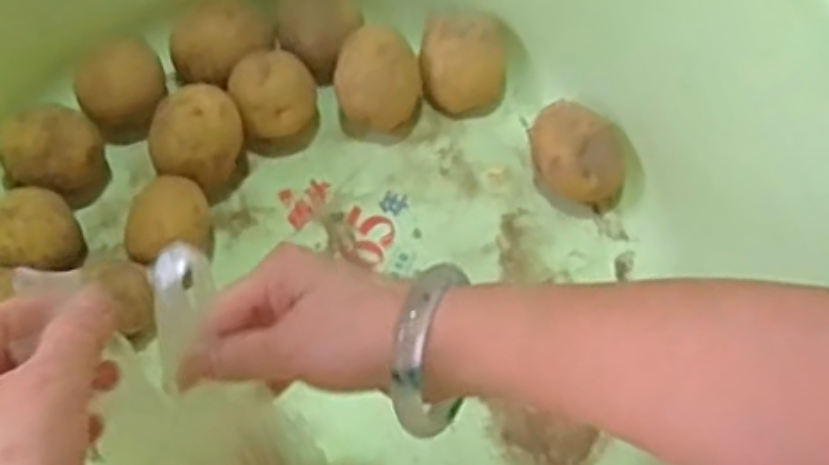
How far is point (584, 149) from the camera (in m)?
0.651
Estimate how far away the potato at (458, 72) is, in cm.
69.5
